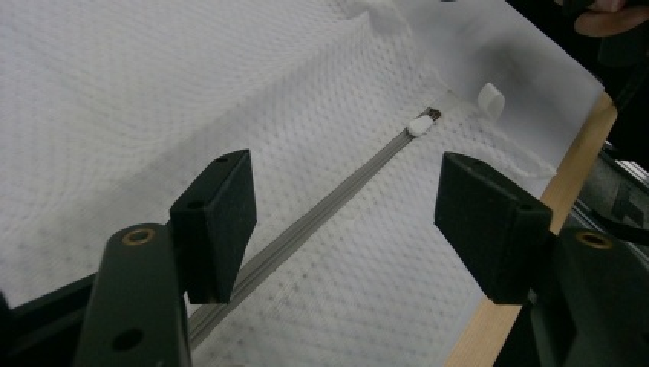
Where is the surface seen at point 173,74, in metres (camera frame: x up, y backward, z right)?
(0.062, -0.186, -0.085)

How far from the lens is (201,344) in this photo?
13.4 centimetres

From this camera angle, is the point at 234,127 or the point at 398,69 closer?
the point at 234,127

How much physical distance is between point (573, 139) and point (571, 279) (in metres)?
0.263

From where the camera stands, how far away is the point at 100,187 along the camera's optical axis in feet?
0.489

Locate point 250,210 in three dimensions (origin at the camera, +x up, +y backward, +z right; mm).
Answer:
(-9, -112, -25)

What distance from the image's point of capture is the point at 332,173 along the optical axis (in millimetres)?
189

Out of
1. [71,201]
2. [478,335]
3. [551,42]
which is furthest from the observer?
[551,42]

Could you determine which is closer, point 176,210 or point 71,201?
point 176,210

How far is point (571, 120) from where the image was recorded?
0.917ft

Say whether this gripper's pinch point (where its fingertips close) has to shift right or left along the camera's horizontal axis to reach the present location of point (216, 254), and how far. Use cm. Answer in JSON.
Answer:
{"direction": "left", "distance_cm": 3.5}

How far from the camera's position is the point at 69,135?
0.155 metres

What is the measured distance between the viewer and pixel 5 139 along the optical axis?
5.76 inches

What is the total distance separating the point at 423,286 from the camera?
0.175 metres

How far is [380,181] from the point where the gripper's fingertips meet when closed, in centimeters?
8.8

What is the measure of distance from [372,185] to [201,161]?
0.095 m

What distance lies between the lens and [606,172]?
132.0 cm

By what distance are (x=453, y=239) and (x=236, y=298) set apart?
0.315 ft

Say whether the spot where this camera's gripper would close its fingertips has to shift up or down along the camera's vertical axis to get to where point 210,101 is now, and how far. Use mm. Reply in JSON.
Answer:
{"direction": "up", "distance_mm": 48}

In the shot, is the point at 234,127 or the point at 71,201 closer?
the point at 71,201

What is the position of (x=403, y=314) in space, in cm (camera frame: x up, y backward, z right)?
(-6.5, -16.6, 3.9)

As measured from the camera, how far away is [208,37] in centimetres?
20.5

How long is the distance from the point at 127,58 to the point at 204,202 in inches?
5.98

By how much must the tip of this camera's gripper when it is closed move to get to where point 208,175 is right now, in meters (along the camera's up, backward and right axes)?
(0.004, 0.021, -0.041)

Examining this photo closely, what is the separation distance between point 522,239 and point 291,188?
119mm

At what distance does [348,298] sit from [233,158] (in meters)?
0.095

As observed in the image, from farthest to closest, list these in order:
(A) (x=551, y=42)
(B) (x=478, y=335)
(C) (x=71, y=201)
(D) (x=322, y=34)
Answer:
(A) (x=551, y=42) > (D) (x=322, y=34) > (B) (x=478, y=335) > (C) (x=71, y=201)
